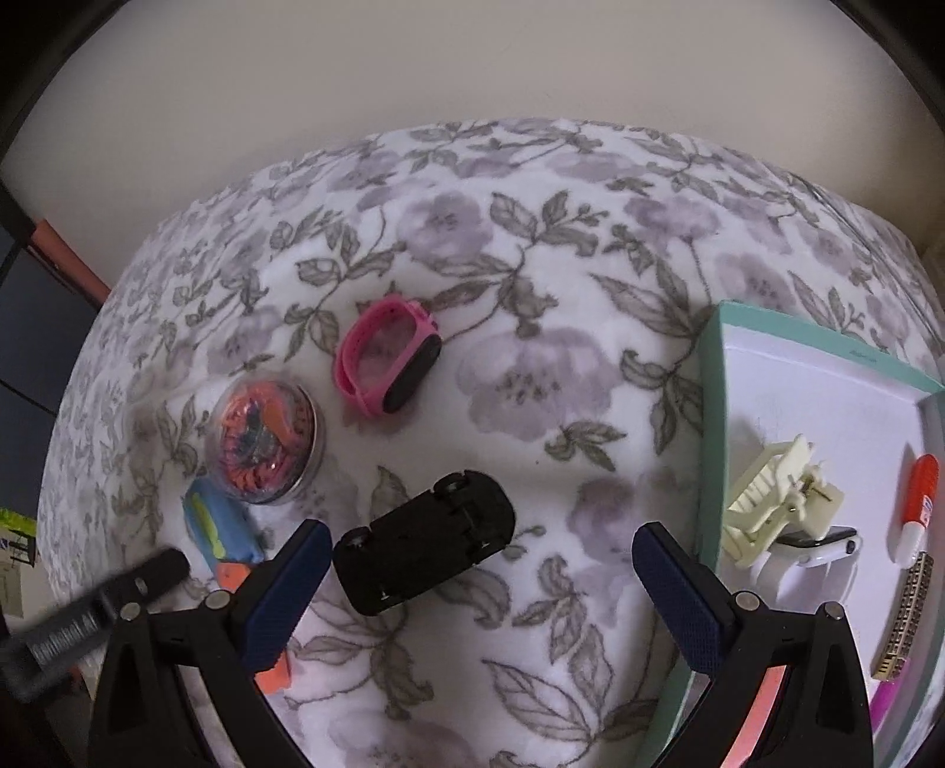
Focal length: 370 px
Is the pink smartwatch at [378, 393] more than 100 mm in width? No
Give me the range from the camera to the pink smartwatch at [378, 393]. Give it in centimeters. 16.1
